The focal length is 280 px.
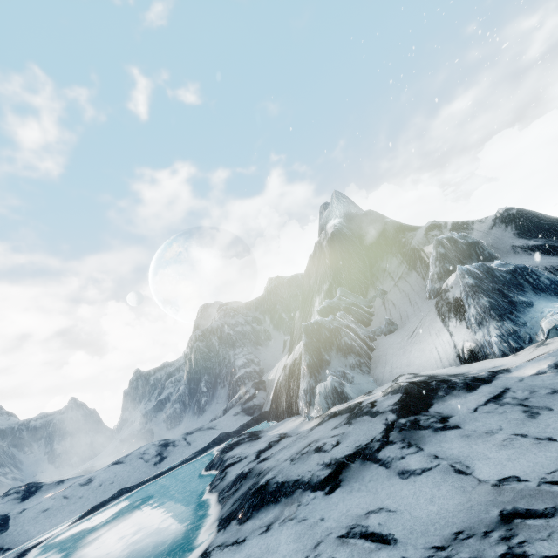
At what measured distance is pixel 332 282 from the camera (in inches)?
1693

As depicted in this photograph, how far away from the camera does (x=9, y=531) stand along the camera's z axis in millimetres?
23828

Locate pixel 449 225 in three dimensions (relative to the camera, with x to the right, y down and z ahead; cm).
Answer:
(2218, -698, 3631)

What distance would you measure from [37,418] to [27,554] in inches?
3257

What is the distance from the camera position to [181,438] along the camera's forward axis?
36312 millimetres

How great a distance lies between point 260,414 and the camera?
34594mm

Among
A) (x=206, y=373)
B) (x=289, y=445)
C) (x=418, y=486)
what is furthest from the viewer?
(x=206, y=373)

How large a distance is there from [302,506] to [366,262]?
1508 inches

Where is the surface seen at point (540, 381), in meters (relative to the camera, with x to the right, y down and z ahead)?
(8.99, 3.51, 9.57)

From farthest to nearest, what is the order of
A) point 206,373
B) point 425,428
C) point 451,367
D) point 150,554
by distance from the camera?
point 206,373, point 451,367, point 150,554, point 425,428

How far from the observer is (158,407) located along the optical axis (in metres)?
68.3

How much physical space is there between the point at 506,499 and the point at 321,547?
3737 millimetres

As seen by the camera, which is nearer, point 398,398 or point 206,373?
point 398,398

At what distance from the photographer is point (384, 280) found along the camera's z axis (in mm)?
37969

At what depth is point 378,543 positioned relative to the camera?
526 cm

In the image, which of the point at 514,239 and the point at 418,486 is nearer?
the point at 418,486

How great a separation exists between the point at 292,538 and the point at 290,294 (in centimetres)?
7197

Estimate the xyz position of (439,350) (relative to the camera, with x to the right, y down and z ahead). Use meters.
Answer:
(11.22, 5.02, 19.45)

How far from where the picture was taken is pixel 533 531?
13.0 feet

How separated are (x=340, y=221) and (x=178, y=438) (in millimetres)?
44115

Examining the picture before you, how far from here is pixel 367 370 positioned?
22578 millimetres

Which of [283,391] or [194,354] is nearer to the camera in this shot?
[283,391]

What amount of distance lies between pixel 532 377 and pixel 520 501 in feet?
24.0
